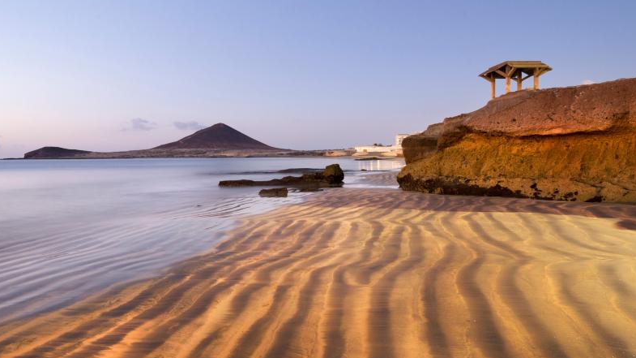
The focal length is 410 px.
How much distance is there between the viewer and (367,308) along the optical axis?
2455 mm

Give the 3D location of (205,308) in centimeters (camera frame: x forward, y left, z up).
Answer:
(257, 72, -83)

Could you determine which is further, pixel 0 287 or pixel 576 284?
pixel 0 287

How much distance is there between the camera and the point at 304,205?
812 centimetres

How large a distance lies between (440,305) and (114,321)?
197cm

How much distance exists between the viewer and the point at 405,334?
6.80ft

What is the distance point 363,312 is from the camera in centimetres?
238

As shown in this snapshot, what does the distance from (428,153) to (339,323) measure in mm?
10407

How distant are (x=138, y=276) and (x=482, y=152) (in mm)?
6877

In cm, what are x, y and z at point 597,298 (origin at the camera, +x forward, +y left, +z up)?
(248, -168, -72)

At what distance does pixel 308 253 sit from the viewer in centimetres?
397

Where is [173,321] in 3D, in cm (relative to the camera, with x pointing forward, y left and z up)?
(236, 86, -84)

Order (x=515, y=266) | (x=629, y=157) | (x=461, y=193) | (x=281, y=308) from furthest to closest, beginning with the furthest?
(x=461, y=193) > (x=629, y=157) > (x=515, y=266) > (x=281, y=308)

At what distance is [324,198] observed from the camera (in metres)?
9.35

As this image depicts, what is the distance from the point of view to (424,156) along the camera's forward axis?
12172 millimetres

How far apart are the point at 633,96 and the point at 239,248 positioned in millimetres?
6631

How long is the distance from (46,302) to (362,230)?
333 cm

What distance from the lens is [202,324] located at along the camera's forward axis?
229 centimetres

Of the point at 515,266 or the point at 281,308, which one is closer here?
the point at 281,308

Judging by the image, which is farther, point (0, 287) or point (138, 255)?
point (138, 255)

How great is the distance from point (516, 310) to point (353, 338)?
3.28 feet

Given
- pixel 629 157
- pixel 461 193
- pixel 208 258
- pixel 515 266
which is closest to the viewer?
pixel 515 266

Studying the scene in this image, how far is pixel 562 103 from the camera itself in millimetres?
7349
